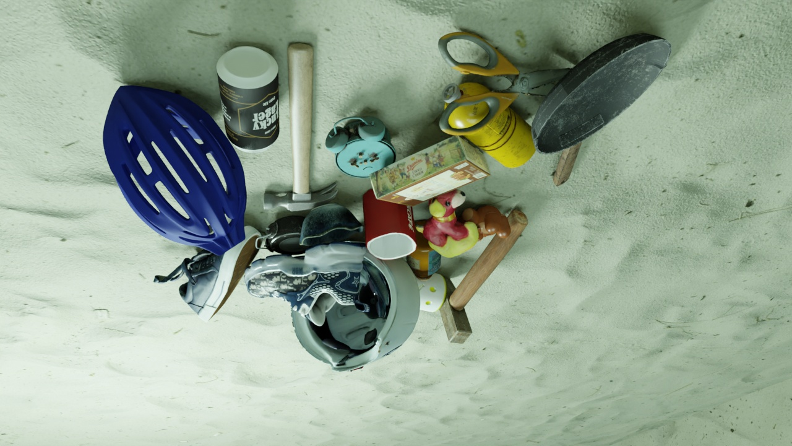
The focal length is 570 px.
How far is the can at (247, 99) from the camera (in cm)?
71.8
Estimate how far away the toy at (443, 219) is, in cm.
97.7
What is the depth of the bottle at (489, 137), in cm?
78.7
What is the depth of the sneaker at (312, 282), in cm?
99.7
